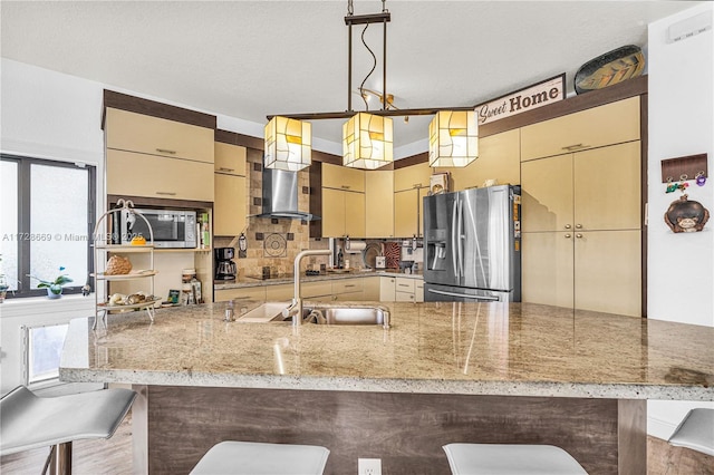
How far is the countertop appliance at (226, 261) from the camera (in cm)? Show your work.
Opposite edges: (224, 247), (225, 280)
Actual size ≈ 34.9 cm
Size in pixels = √((225 - 224)² + (280 - 247)²) = 33 px
Focal length ≈ 350 px
Distance = focal length · actual size / size in pixels = 350 · 34.9 / 33 = 370.2 cm
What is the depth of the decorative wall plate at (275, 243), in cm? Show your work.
Opposite edges: (275, 233), (275, 257)
Actual size ≈ 29.1 cm
Size in pixels = 257 - 233 = 24 px
Distance = focal length · actual size / size in pixels = 350 · 29.1 / 24 = 424.4 cm
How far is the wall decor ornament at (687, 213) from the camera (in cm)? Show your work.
Opposite edges: (664, 216), (709, 216)
Actual size ≈ 27.3 cm
Size in pixels = 709 - 664 = 45 px
Distance = focal length · actual size / size in pixels = 350 · 27.3 / 45 = 212.3 cm
